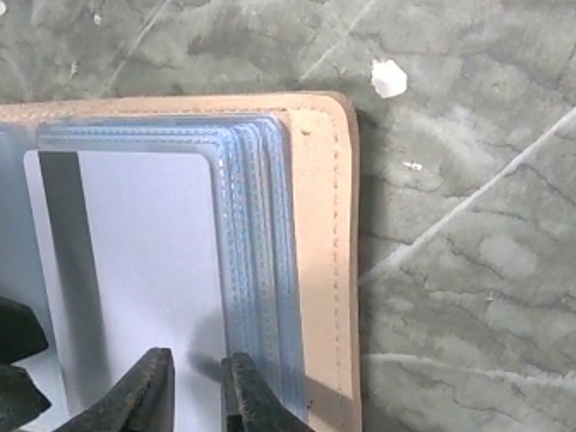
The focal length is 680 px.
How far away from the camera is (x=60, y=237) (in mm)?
169

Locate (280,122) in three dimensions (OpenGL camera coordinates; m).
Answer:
(-0.002, 0.018, -0.135)

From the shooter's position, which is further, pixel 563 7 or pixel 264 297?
pixel 264 297

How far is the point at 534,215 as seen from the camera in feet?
0.41

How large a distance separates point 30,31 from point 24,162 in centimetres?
3.5

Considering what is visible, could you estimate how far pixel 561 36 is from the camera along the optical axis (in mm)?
117

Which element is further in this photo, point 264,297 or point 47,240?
point 47,240

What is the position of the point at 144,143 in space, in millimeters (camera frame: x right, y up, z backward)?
(-31, 16, -146)

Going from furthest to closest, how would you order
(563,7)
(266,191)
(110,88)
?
(110,88) > (266,191) > (563,7)

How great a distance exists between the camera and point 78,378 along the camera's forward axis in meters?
0.18

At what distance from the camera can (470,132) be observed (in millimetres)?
127

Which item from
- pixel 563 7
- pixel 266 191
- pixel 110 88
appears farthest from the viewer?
pixel 110 88

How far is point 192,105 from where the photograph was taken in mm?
152

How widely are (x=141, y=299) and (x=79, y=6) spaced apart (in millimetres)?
74

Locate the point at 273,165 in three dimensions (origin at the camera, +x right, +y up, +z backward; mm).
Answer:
(-3, 10, -136)

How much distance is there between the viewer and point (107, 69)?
0.17 meters

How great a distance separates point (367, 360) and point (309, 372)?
1.3 centimetres

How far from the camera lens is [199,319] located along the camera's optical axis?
151mm

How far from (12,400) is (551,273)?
117mm

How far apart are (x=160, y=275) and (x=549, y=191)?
0.08m

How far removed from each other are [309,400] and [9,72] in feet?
0.40

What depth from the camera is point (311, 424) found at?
0.15 m

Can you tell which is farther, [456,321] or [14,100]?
[14,100]
